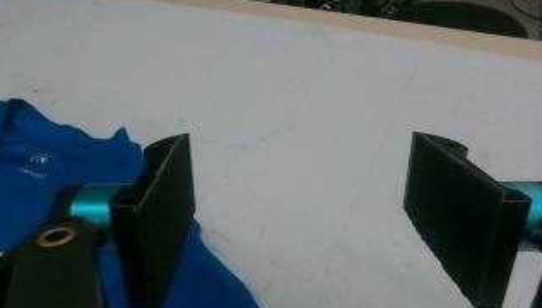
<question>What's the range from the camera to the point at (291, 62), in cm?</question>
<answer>33.7 cm</answer>
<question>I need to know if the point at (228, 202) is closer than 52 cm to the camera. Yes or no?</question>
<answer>Yes</answer>
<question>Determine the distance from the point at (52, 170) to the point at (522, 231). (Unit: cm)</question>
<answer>26.2 cm</answer>
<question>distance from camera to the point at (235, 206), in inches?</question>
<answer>8.6 in</answer>
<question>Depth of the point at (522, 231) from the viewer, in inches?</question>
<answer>2.9 in</answer>
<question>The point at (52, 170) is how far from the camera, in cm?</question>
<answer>24.6 cm</answer>
